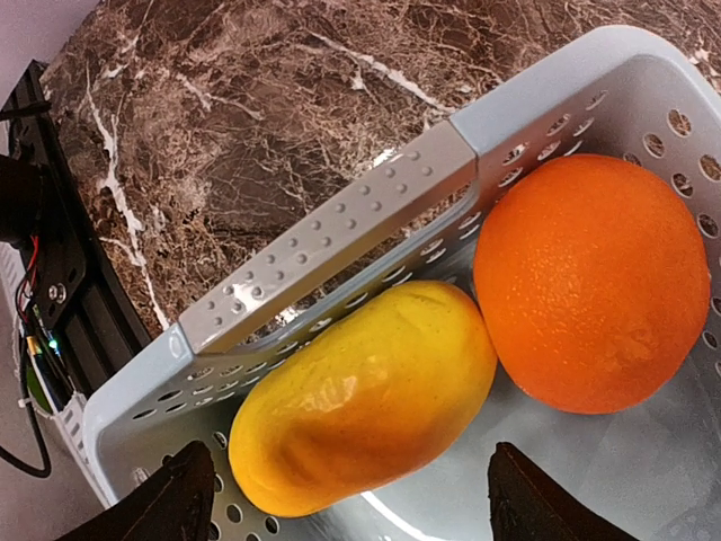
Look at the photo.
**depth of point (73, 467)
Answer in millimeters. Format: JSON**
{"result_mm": 205}

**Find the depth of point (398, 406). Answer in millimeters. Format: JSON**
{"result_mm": 101}

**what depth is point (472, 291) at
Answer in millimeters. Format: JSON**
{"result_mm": 146}

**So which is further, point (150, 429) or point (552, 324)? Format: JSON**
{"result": "point (150, 429)"}

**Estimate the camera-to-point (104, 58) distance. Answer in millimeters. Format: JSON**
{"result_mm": 237}

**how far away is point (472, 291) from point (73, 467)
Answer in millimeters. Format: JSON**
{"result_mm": 288}

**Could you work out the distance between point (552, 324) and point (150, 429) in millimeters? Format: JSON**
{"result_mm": 132}

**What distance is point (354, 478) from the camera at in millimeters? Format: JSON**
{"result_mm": 105}

